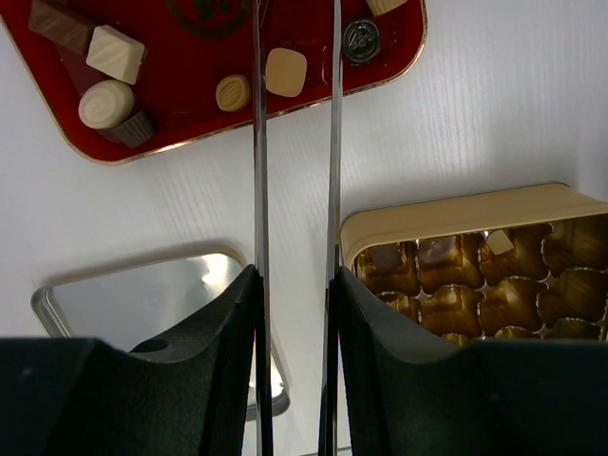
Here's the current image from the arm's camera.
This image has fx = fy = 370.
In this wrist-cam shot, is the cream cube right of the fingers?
No.
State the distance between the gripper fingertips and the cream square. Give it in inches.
I'd put it at 5.7in.
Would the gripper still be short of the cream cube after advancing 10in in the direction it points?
No.
